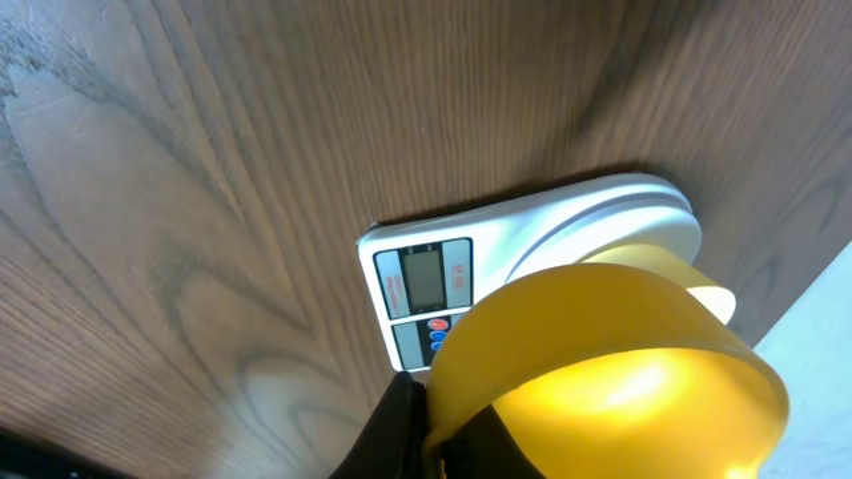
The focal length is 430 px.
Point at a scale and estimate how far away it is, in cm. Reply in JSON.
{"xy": [439, 261], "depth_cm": 24.7}
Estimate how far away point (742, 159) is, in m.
0.286
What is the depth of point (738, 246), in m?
0.376
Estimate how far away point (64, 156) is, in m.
0.167
